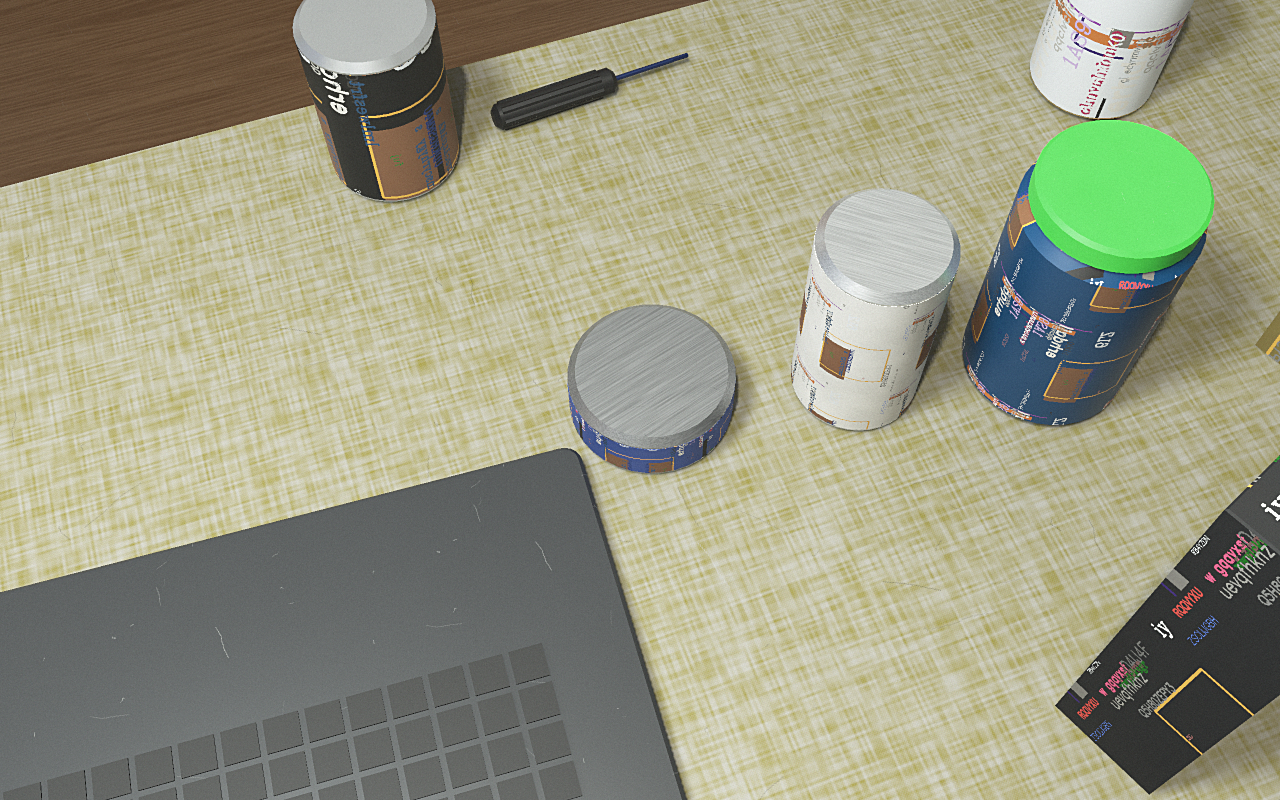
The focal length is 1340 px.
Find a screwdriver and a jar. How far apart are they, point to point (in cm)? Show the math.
Screwdriver: pixel (562, 95), depth ≈ 79.1 cm
Jar: pixel (1085, 269), depth ≈ 58.4 cm
Gap in the image plane ≈ 27.0 cm
Depth gap = 79.1 - 58.4 = 20.7 cm
Distance = √(gap in the image plane² + depth gap²) = √(27.0² + 20.7²) = 34.0 cm
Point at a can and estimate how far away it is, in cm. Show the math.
Location: (872, 306)
Opposite edges: (805, 287), (935, 330)
Size in the image = √((935 - 805)² + (330 - 287)²) = 137 px
Actual size ≈ 6.3 cm
Depth = focal length × actual size / size in the image = 1340 × 6.3 / 137 = 61.6 cm
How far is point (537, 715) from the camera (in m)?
0.605
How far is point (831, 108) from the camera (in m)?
0.805
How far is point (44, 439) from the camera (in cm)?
69.2
